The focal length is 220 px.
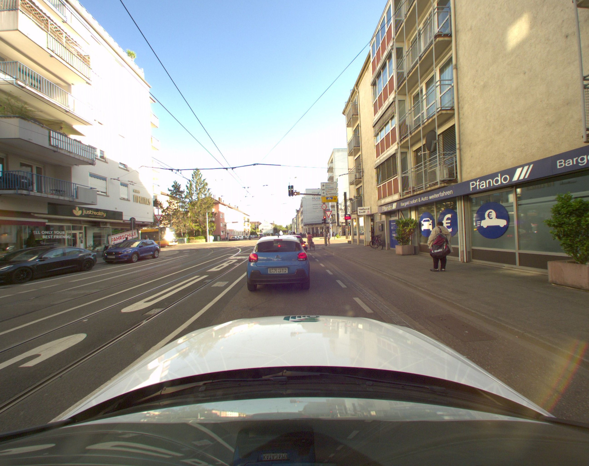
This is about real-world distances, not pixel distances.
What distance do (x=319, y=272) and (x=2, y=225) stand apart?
57.4ft

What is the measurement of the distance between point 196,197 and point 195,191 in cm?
232

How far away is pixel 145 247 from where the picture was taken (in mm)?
16648

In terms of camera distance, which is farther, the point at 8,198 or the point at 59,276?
the point at 8,198

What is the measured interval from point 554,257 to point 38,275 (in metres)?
18.4

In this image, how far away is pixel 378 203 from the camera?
47.7ft

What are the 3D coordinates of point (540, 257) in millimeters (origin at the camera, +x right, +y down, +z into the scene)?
(6424, 671, 5867)

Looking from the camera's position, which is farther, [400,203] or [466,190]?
[400,203]

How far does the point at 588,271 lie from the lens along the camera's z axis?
4267mm

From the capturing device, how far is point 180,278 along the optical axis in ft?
26.5

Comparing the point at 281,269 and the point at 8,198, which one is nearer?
the point at 281,269

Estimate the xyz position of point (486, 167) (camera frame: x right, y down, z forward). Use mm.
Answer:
(6173, -2097, 7254)

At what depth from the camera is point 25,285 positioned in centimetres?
875

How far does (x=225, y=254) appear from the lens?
1757 centimetres

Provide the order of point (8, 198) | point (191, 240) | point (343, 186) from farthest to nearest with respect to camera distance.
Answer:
point (343, 186), point (191, 240), point (8, 198)

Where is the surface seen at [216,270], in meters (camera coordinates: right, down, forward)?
(-3.61, 1.67, 9.69)

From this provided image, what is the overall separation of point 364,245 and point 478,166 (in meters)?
12.1

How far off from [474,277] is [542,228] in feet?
5.87

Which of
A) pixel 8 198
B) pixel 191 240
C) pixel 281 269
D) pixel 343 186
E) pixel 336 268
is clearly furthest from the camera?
pixel 343 186

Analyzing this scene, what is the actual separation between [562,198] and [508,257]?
2.63m

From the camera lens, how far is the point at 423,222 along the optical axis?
35.8 ft

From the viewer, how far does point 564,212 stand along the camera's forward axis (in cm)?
449

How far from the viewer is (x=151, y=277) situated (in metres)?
8.59
